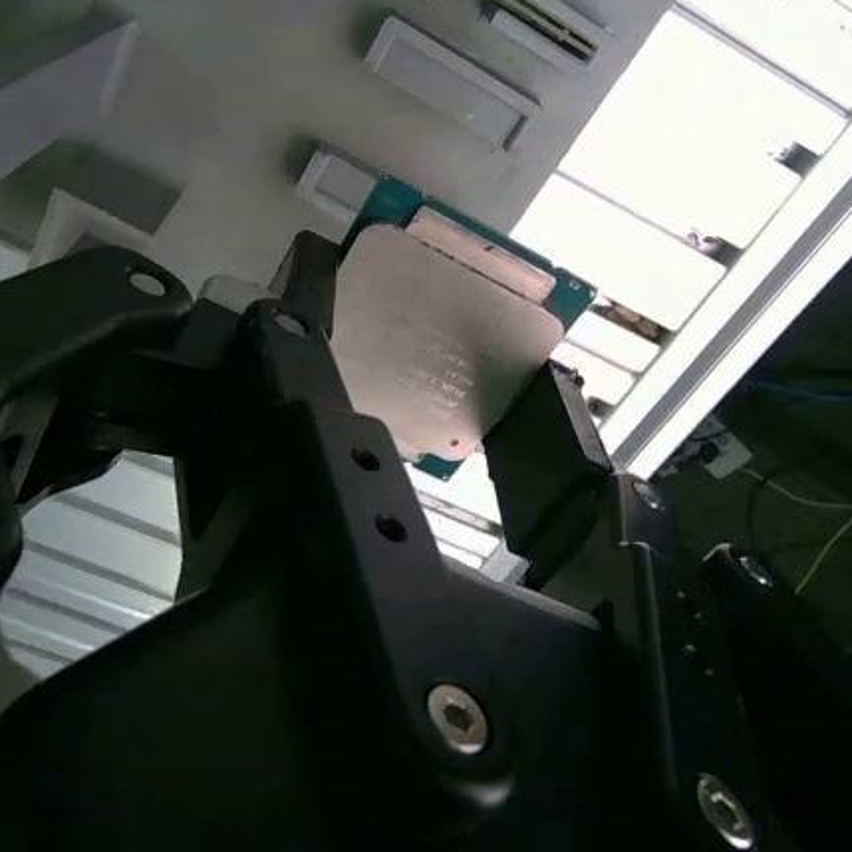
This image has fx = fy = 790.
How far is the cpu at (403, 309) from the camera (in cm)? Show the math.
Actual size ≈ 4.3 cm
Opposite edges: (338, 266), (522, 388)
Size in the image = √((522 − 338)² + (388 − 266)²) = 221 px
Distance = focal length × actual size ÷ size in the image = 790 × 4.3 ÷ 221 = 15.4 cm
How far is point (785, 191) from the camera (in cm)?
27.9
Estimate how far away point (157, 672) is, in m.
0.064
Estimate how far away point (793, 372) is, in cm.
123.0
